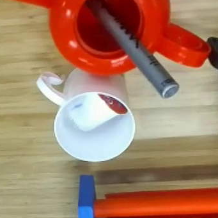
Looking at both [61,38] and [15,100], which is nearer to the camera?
[61,38]

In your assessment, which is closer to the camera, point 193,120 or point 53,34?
point 53,34

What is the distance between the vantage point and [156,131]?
0.538 meters

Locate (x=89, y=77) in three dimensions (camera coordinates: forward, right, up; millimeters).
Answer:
(440, -19, 29)

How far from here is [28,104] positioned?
0.516m

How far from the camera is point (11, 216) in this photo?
23.77 inches

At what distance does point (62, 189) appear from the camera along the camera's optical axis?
1.895 ft

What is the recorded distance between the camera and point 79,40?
39.8 cm

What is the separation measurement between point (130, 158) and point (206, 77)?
127 millimetres

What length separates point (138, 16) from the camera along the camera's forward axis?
39.3 cm

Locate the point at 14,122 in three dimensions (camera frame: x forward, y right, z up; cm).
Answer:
(52.8, -10.8, -1.6)

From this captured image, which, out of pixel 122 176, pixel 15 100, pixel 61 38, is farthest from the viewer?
pixel 122 176

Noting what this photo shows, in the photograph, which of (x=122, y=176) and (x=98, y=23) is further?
(x=122, y=176)

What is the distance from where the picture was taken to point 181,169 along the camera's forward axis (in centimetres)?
56.3

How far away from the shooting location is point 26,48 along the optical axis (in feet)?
1.592

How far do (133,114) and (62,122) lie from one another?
0.112m

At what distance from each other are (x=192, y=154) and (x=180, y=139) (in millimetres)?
25

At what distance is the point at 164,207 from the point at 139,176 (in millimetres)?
74

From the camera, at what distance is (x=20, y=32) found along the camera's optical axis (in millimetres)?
477

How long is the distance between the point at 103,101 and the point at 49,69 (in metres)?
0.082

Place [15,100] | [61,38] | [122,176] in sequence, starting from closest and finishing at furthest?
[61,38] < [15,100] < [122,176]

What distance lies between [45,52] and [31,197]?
0.200 meters

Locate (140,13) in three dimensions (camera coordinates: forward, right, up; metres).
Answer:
(0.386, 0.024, 0.075)
